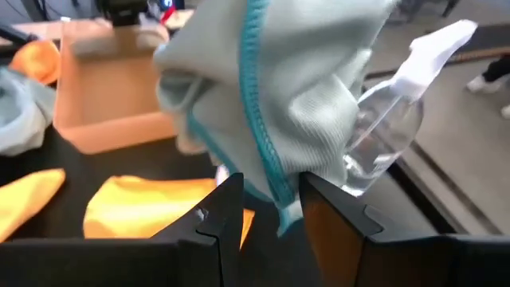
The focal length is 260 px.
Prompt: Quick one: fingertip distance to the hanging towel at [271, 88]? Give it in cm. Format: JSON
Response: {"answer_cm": 4.1}

